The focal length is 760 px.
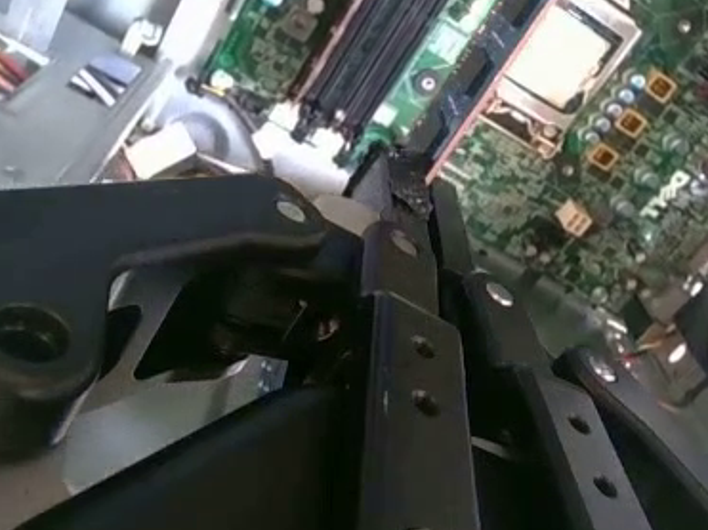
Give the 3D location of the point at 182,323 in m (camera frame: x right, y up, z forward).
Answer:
(-0.023, -0.008, 0.105)

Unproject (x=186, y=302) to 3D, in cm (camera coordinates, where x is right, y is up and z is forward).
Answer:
(-2.3, -0.5, 10.4)

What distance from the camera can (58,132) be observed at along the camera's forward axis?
230 millimetres

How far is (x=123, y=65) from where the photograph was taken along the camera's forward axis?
0.313m

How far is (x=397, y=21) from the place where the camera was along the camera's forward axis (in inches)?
11.44

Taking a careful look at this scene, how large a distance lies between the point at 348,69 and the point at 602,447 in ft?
0.769

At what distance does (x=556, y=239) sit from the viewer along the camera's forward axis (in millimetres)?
349

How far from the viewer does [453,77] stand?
0.169m

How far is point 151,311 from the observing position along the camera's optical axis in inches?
3.69

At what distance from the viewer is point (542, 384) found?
0.318 ft

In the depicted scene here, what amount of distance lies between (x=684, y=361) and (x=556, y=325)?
5.8cm

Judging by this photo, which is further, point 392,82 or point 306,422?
point 392,82

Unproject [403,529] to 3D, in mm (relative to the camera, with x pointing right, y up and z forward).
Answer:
(4, -23, 66)

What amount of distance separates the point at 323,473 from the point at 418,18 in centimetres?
24.6

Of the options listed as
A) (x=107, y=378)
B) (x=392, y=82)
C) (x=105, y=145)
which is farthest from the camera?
(x=392, y=82)

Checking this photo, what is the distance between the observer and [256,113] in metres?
0.314

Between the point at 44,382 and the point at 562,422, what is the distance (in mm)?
57

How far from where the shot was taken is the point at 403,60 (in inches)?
11.77

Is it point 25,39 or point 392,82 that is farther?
point 392,82

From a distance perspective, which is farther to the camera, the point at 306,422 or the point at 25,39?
the point at 25,39

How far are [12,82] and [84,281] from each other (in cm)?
27.2

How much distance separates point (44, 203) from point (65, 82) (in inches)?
7.51

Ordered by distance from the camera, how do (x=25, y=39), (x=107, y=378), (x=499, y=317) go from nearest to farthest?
(x=107, y=378) → (x=499, y=317) → (x=25, y=39)
